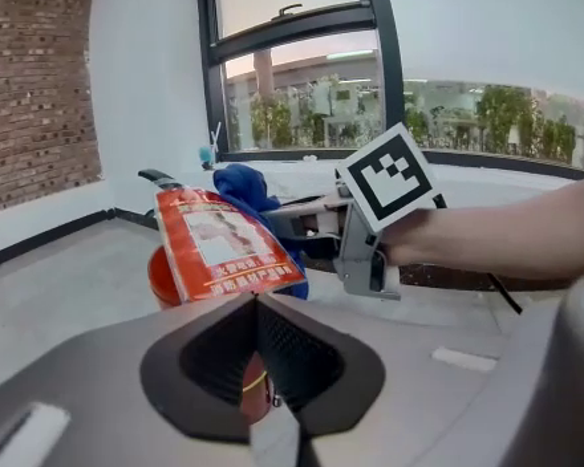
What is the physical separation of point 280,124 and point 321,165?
1.287 feet

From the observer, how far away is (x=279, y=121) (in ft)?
3.14

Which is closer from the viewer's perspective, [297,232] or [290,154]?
[297,232]

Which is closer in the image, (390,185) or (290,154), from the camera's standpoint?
(390,185)

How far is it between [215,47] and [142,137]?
0.69 meters

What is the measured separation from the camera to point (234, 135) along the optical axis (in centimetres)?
107.4

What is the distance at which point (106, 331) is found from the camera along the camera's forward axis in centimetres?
5.5

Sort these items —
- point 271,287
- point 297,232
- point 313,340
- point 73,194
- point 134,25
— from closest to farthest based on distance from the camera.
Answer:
point 313,340 → point 271,287 → point 297,232 → point 134,25 → point 73,194

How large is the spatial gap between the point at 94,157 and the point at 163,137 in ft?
3.36

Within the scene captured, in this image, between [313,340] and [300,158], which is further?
[300,158]

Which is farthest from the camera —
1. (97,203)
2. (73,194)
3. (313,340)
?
(97,203)

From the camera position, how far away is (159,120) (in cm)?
77.9

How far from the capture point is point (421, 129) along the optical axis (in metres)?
0.76

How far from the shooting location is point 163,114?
75.8 centimetres

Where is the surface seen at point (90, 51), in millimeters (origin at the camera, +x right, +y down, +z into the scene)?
(-1607, -1462, 688)

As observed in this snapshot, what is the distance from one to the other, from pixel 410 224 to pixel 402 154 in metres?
0.07

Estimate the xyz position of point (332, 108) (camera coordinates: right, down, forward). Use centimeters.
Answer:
(21.5, -58.7, 85.0)

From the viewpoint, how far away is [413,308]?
628mm

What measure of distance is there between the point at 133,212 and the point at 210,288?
5.047ft

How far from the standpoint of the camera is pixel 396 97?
66.3cm

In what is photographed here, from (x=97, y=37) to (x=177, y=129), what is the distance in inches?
53.33

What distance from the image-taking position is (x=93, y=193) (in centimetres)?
115.0

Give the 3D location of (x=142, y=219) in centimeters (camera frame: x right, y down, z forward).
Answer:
(-103.0, -6.4, 116.0)
